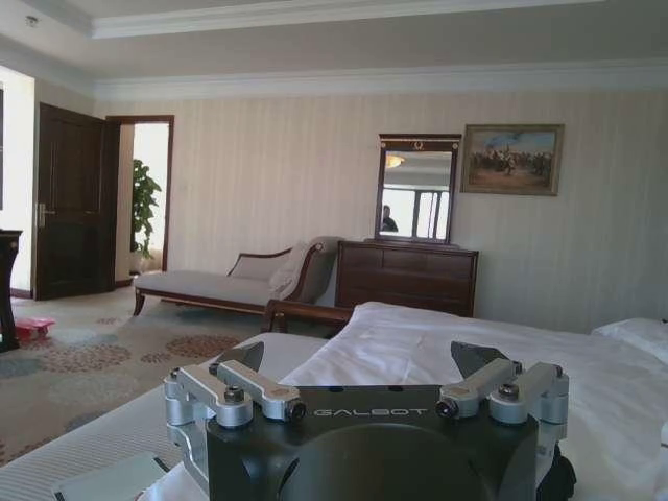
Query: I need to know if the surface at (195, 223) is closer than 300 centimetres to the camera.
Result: No
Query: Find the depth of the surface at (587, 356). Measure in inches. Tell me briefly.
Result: In this image, the depth of the surface at (587, 356) is roughly 51.9 inches.
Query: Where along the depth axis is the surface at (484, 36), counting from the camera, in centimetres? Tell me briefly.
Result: The surface at (484, 36) has a depth from the camera of 304.1 centimetres.
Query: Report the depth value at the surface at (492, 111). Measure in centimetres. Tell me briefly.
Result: In camera coordinates, the surface at (492, 111) has a depth of 360.5 centimetres.
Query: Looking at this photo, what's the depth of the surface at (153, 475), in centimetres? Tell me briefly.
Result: The distance from the camera to the surface at (153, 475) is 82.9 centimetres.
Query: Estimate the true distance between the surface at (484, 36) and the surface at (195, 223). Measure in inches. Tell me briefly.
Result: The Euclidean distance from the surface at (484, 36) to the surface at (195, 223) measures 129.3 inches.
